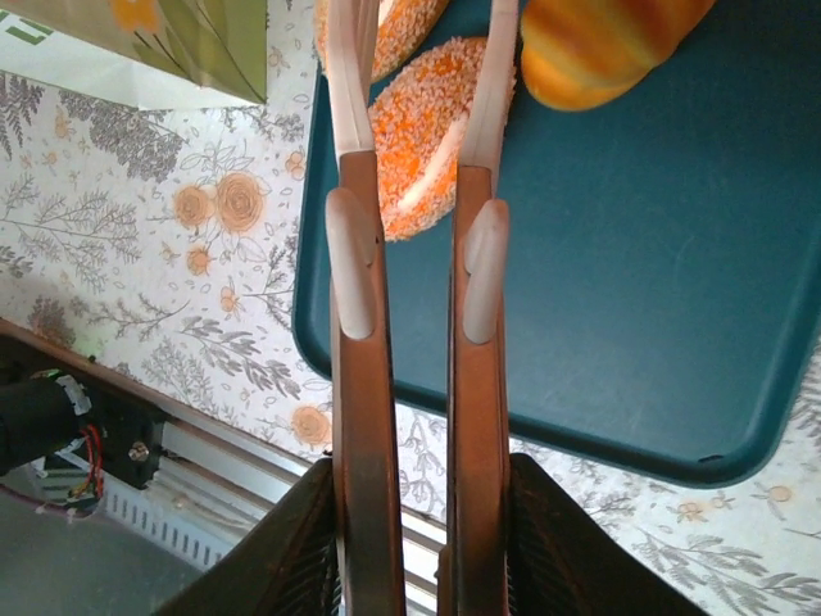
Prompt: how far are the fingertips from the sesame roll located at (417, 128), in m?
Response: approximately 0.173 meters

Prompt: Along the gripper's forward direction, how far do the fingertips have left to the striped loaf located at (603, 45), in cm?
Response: approximately 16.0 centimeters

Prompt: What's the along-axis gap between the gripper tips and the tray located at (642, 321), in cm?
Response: approximately 15.2 centimeters

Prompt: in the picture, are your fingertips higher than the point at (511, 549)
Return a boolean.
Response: true

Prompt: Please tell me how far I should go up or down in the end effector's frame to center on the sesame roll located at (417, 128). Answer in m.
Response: up 0.044 meters

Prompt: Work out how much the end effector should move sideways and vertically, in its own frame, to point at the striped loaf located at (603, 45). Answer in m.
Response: right 0.076 meters and up 0.078 meters

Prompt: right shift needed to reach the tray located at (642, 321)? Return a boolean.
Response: true

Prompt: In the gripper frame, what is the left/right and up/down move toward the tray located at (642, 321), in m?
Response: right 0.113 meters and down 0.046 meters

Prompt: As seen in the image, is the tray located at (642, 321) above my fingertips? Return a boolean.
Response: true

